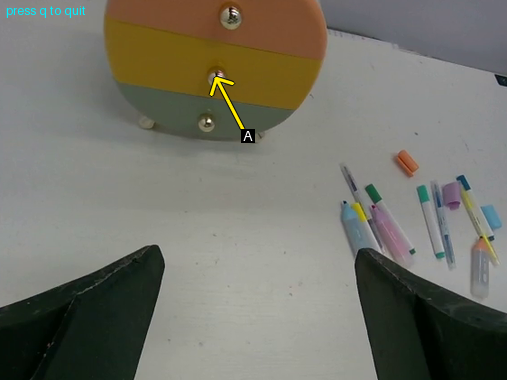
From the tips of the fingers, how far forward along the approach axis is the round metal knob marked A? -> About 0.269 metres.
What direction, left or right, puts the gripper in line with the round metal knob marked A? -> Left.
